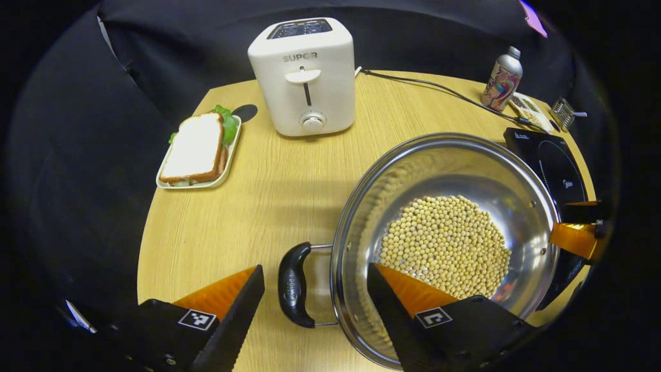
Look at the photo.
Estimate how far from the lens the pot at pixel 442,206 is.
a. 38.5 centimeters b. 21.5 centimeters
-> b
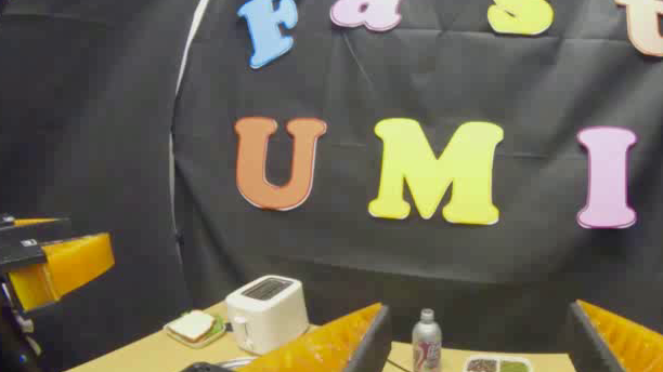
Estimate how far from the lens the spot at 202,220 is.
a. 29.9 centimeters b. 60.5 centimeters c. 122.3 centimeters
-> c
